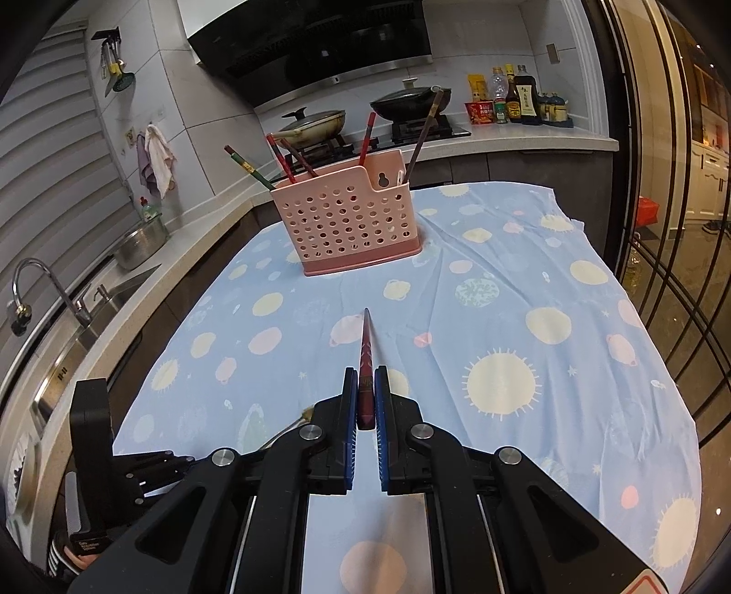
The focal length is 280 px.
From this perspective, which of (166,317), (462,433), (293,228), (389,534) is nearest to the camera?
(389,534)

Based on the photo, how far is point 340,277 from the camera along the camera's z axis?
15.94 inches

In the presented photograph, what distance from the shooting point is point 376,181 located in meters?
0.385

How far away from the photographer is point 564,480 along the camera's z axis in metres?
0.133

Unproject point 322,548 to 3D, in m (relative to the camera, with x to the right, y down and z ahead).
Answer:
(-0.031, 0.171, 0.146)

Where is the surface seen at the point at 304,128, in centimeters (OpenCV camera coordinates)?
(-22.9, -65.6, 87.2)

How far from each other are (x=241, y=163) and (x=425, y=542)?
16.89 inches

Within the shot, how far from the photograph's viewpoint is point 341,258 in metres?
0.407

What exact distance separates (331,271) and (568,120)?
1.133 meters

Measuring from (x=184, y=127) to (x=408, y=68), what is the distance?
0.985 meters

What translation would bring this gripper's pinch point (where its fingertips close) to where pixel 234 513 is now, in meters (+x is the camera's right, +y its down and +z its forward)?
(-0.033, 0.013, -0.080)

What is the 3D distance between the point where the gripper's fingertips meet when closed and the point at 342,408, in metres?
0.042

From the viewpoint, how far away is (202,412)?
27.3cm

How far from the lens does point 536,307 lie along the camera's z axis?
26.1 cm

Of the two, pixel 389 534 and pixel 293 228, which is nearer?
pixel 389 534

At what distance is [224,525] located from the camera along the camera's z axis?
4.2 cm

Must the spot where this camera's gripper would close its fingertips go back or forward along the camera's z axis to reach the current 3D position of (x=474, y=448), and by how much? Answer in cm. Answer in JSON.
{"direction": "forward", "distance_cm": 5.1}

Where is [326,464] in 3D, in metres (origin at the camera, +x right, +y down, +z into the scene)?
(-0.011, 0.042, 0.067)

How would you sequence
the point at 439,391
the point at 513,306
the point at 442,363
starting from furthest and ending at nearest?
the point at 513,306, the point at 442,363, the point at 439,391

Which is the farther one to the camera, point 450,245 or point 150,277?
point 150,277

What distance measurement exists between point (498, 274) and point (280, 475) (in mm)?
324

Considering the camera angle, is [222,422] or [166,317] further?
[166,317]

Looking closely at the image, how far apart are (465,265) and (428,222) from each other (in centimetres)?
14.8

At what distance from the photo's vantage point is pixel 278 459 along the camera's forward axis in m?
0.062

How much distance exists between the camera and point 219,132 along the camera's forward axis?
88.2 cm

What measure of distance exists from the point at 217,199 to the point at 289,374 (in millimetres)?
895

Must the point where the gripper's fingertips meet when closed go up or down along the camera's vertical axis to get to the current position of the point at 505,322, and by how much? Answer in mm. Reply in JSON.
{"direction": "up", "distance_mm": 21}
